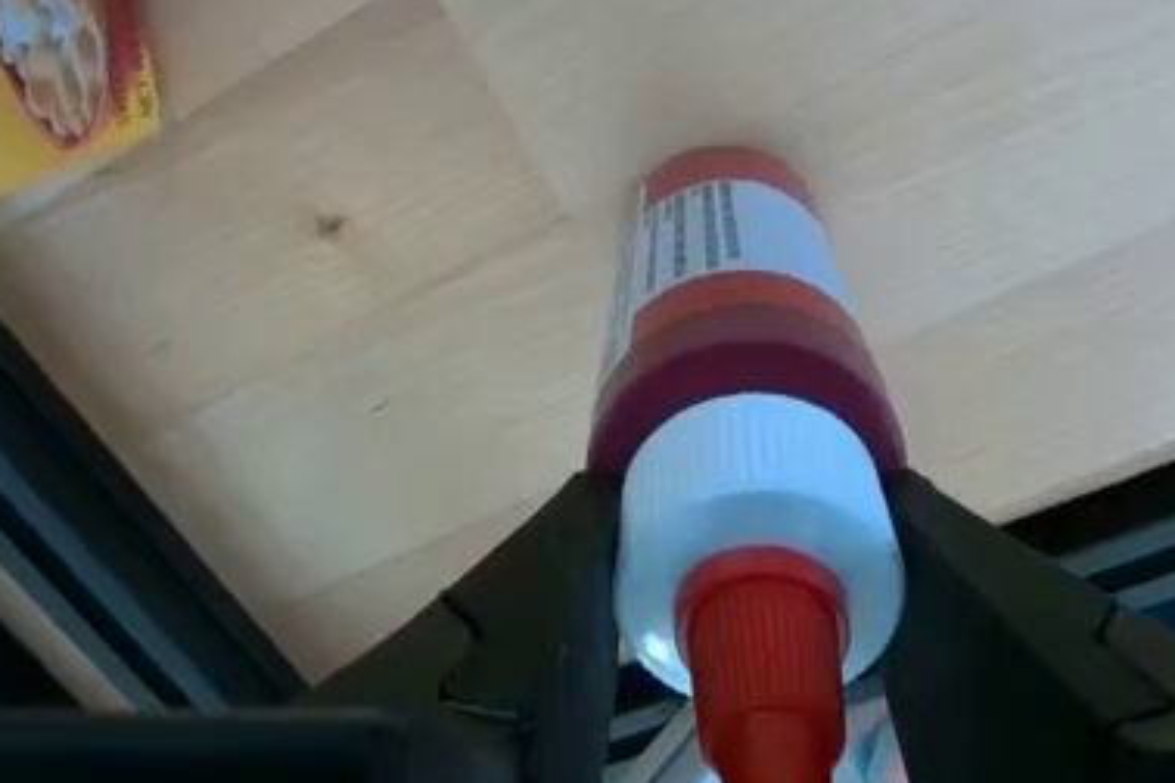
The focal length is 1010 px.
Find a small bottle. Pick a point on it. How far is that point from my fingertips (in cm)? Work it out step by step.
Where the fingertips would meet: pixel (740, 518), depth: about 11.0 cm
Small bottle: pixel (744, 436), depth: about 8.9 cm
Ahead = object depth - fingertip depth = 8.9 - 11.0 = -2.1 cm
Right of the fingertips: about -0.1 cm
Down from the fingertips: about -1.1 cm
Distance = sqrt(ahead^2 + right^2 + down^2) = sqrt((-2.1)^2 + (-0.1)^2 + (-1.1)^2) = 2.4 cm
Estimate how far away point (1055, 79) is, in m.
0.16
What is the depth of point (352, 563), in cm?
21.3
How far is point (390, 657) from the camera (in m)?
0.07
